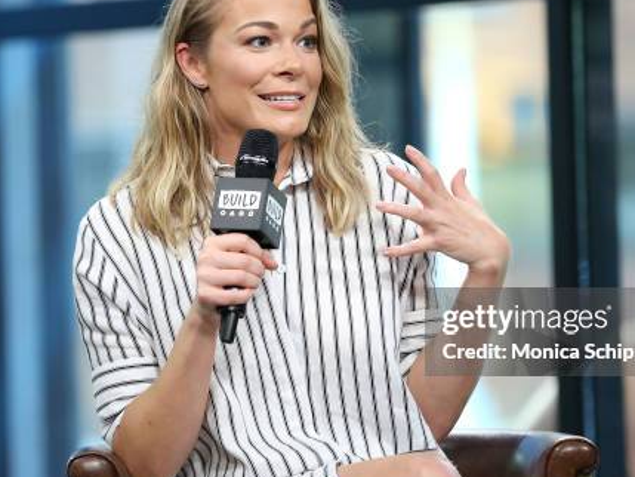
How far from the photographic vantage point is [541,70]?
8306 mm

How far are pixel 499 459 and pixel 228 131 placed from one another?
2.70ft

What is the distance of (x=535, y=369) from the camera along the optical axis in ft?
25.6

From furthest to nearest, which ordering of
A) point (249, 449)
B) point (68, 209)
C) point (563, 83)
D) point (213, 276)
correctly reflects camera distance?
point (68, 209)
point (563, 83)
point (249, 449)
point (213, 276)

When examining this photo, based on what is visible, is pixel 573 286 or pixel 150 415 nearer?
pixel 150 415

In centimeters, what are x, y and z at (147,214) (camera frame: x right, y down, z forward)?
(-27, -4, 473)

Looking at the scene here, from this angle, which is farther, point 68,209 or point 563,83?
point 68,209

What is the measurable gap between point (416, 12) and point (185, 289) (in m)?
4.06

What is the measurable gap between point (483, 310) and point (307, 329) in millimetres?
286

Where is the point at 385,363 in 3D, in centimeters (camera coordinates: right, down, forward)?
(11, 20, 467)

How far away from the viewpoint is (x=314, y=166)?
4855mm

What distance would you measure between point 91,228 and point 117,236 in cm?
5

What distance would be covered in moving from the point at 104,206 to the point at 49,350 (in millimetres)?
4825

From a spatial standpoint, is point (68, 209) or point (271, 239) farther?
point (68, 209)

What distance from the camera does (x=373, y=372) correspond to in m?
4.64

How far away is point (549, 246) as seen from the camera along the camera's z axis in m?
8.14

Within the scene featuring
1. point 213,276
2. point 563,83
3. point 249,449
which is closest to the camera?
point 213,276

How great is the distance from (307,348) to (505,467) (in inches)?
26.9

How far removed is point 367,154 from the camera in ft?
16.4

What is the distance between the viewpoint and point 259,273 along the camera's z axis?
12.5 feet

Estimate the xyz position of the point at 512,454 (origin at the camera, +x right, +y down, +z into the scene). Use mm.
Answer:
(339, 374, 5170)

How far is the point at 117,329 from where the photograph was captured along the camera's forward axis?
4.62 meters

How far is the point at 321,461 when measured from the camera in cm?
443
